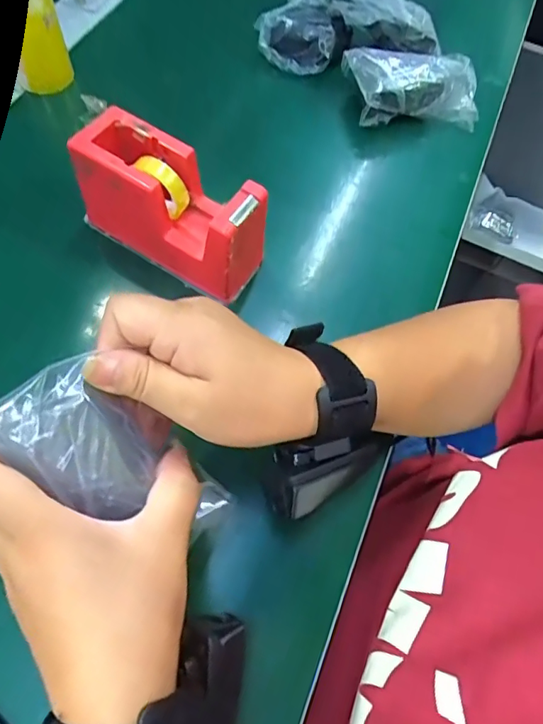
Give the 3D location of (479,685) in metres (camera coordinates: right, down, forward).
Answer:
(0.080, 0.125, 0.192)

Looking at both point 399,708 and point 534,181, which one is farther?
point 534,181

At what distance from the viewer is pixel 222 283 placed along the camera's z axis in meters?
0.34

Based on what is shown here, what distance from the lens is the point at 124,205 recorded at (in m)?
0.34

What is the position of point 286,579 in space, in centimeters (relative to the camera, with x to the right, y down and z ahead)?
(0.9, 12.6, 28.8)

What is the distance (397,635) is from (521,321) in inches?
7.16

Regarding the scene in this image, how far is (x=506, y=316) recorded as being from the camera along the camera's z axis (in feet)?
0.97

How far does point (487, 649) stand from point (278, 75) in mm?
520

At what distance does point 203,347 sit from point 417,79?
36.9 centimetres

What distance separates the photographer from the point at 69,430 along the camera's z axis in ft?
0.69

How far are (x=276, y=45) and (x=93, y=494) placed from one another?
0.46 m

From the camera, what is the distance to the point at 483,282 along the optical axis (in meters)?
0.58

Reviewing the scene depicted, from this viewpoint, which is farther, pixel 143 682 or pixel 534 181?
pixel 534 181

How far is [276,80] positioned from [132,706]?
21.32 inches

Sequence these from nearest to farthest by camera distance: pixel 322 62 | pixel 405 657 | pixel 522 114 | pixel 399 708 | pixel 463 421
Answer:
pixel 399 708, pixel 405 657, pixel 463 421, pixel 322 62, pixel 522 114

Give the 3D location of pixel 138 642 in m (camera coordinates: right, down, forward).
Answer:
(-0.050, 0.106, 0.188)

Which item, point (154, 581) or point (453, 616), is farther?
point (453, 616)

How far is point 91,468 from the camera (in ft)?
0.71

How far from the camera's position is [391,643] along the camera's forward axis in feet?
0.79

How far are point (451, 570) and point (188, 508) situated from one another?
0.13 meters

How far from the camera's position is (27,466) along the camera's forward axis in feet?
0.70

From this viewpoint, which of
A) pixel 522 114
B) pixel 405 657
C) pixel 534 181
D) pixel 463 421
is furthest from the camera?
pixel 534 181

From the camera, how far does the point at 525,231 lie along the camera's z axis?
35.35 inches
